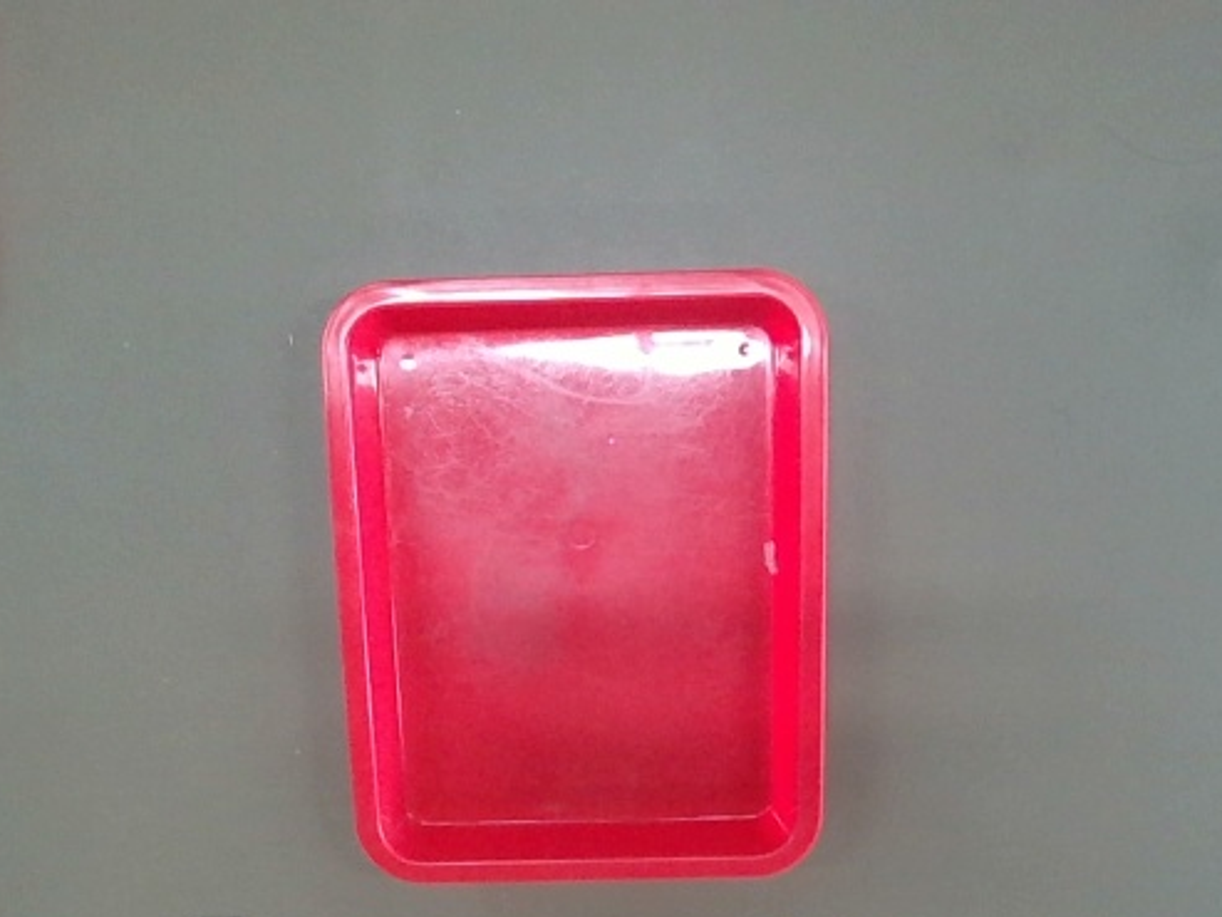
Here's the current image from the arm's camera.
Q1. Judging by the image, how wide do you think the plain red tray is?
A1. 10.6 inches

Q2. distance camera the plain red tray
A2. 21.7 inches

